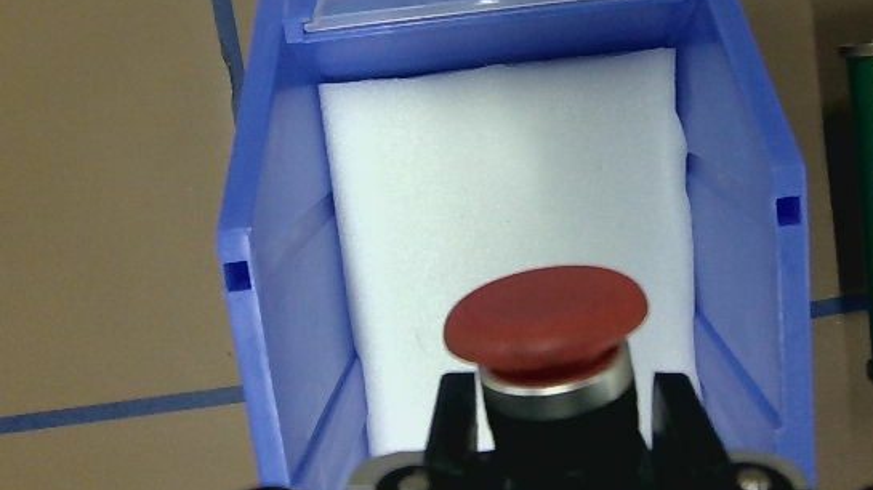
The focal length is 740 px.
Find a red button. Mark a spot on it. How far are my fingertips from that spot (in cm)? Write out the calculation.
Where the fingertips would meet: pixel (574, 415), depth: about 16.0 cm
Red button: pixel (550, 325), depth: about 14.9 cm
Ahead = object depth - fingertip depth = 14.9 - 16.0 = -1.1 cm
Right of the fingertips: about -0.6 cm
Down from the fingertips: about -2.2 cm
Distance = sqrt(ahead^2 + right^2 + down^2) = sqrt((-1.1)^2 + (-0.6)^2 + (-2.2)^2) = 2.5 cm
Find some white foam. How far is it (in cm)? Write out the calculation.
Location: (478, 176)
Edge pixels: (345, 274), (691, 239)
Apparent size = sqrt((691 - 345)^2 + (274 - 239)^2) = 348 px
Real size: about 16.0 cm
Depth = focal length * real size / apparent size = 740 * 16.0 / 348 = 34.0 cm
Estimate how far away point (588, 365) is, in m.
0.15
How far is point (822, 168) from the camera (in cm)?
39.7
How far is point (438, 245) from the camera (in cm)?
34.0
